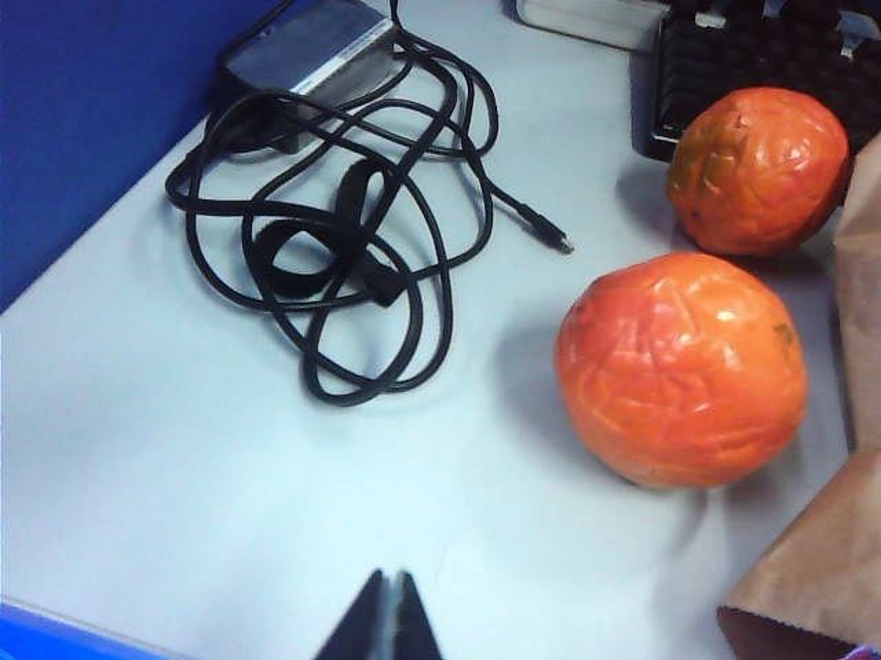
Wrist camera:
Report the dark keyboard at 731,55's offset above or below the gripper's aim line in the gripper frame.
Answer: It's 4.2 centimeters up in the gripper's frame.
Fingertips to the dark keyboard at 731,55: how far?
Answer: Roughly 39.1 centimeters.
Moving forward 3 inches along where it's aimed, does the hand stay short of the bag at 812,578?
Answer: no
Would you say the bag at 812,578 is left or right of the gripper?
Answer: From what I can see, right.
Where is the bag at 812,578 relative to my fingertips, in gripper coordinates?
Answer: Go 10.0 centimeters right, 5.2 centimeters down and 4.5 centimeters forward.
